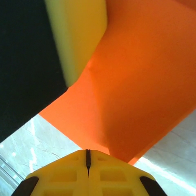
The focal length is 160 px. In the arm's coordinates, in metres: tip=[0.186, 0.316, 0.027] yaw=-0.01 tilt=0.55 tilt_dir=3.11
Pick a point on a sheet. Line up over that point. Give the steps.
Sheet: pixel (153, 81)
Going straight down, the gripper lands at: (102, 141)
Gap right in the image ≈ 0.026 m
Gap up in the image ≈ 0.046 m
Image right, in the arm's axes = (cos(yaw), sin(yaw)) = (cos(-0.01), sin(-0.01)) = (1.000, -0.010)
Image up, in the arm's axes = (-sin(yaw), cos(yaw)) = (0.010, 1.000)
Move = gap right × image right + gap up × image up = 0.026 × (1.000, -0.010) + 0.046 × (0.010, 1.000) = (0.026, 0.046) m
Target = tip + move = (0.186, 0.316) + (0.026, 0.046) = (0.212, 0.362) m
Distance to move = √(0.026² + 0.046²) = 0.053 m
Lined up before the move (within 0.02 m)? 0.053 ≥ 0.02, so no
